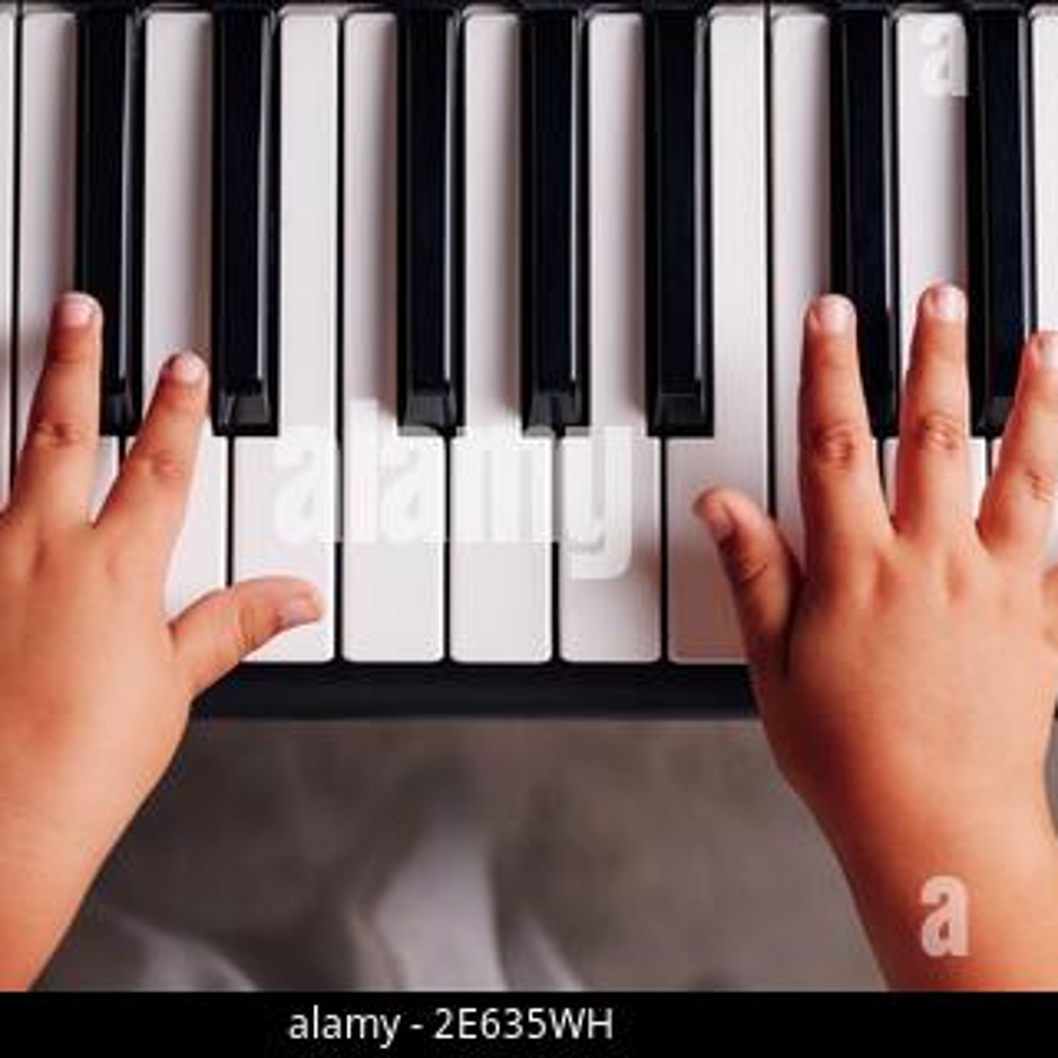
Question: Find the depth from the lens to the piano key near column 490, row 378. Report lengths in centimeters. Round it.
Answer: 58cm

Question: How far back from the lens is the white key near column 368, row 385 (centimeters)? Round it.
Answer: 58cm

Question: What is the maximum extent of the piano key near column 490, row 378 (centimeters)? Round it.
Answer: 14cm

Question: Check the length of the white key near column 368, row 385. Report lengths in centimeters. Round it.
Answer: 14cm

